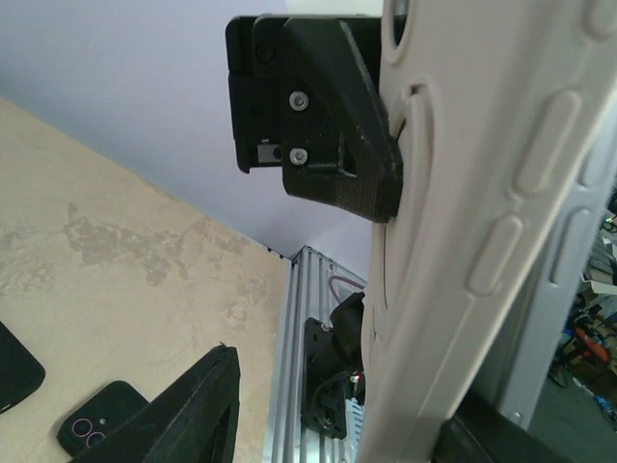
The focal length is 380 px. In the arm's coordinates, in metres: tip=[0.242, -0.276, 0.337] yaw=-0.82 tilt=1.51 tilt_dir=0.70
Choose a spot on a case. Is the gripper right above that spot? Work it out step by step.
Case: at (482, 242)
Going straight down, the gripper lands at: (315, 366)
Gap right in the picture: about -0.010 m, after correcting for the viewing angle (in raw pixels, the point is right of the landing spot)
Gap up in the picture: about -0.024 m, after correcting for the viewing angle (in raw pixels, the point is above the landing spot)
Picture right, in the arm's axes = (cos(yaw), sin(yaw)) = (cos(-0.82), sin(-0.82)) = (0.682, -0.731)
Picture up, in the arm's axes = (-sin(yaw), cos(yaw)) = (0.731, 0.682)
Move = gap right * picture right + gap up * picture up = -0.010 * (0.682, -0.731) + (-0.024) * (0.731, 0.682) = (-0.024, -0.009) m
Target = tip + move = (0.242, -0.276) + (-0.024, -0.009) = (0.218, -0.285) m
Distance to move = sqrt((-0.024)^2 + (-0.009)^2) = 0.026 m
Lined up (within 0.02 m)? 0.026 >= 0.02, so no
